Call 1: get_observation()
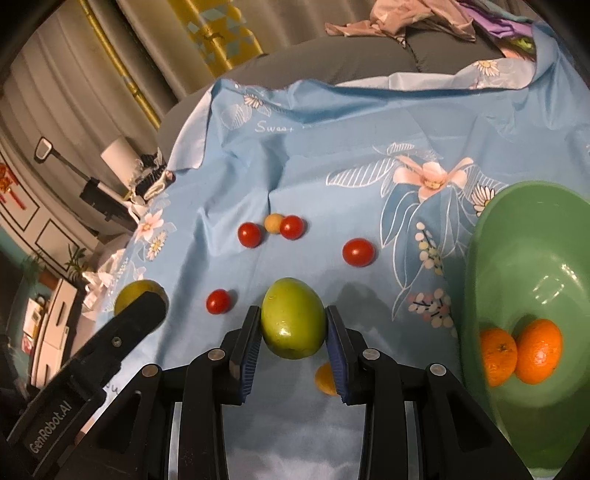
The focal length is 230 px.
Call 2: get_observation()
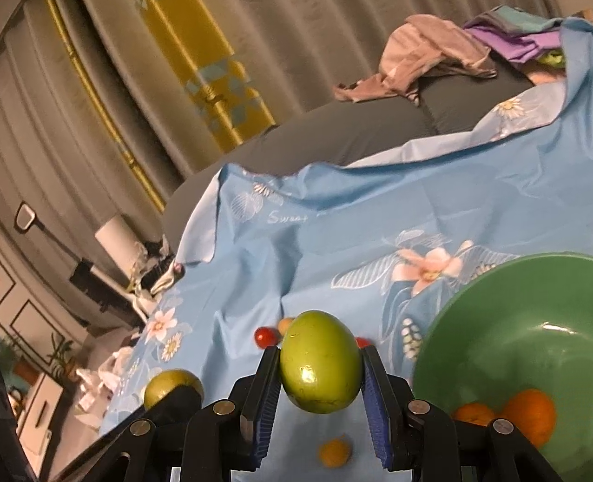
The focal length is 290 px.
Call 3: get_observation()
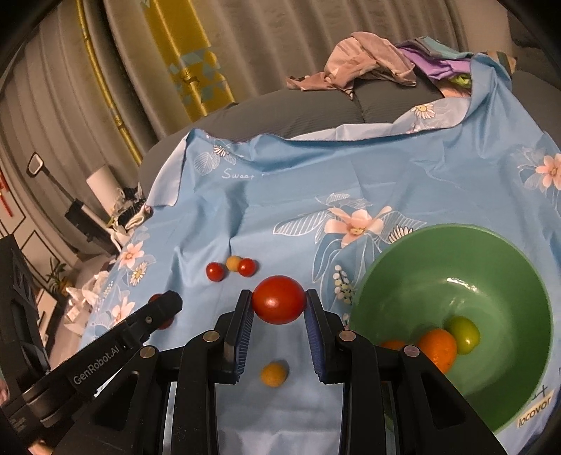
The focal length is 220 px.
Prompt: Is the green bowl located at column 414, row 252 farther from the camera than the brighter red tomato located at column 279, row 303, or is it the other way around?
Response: green bowl

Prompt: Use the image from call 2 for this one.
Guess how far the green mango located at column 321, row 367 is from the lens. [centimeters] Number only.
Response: 9.1

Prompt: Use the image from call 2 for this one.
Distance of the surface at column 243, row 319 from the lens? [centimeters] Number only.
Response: 39.8

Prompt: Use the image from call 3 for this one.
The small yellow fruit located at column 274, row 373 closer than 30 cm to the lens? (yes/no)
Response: Yes.

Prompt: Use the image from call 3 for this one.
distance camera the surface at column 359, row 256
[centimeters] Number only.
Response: 24.8

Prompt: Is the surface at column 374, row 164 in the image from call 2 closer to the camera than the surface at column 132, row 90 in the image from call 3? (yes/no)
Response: Yes.

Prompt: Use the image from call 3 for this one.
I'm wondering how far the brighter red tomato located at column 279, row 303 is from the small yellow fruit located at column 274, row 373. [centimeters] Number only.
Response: 13.1

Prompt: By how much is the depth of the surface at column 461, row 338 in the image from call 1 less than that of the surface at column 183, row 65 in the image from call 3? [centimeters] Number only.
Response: 55.5

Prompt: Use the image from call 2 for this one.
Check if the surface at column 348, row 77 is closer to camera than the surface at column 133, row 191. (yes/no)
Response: Yes.

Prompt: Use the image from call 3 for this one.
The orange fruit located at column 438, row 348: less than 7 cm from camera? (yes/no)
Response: No.

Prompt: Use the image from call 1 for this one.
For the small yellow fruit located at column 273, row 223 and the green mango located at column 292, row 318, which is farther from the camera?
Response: small yellow fruit

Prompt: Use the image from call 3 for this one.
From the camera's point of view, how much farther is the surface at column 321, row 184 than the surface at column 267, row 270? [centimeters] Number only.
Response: 11.7

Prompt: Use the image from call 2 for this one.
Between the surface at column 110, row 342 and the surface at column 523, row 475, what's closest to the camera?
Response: surface at column 523, row 475

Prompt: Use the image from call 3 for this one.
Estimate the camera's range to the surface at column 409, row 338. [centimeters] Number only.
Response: 17.5

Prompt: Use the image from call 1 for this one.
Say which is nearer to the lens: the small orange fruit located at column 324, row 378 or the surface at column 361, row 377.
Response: surface at column 361, row 377

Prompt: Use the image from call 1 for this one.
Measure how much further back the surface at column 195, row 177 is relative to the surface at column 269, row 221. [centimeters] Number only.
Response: 25.2

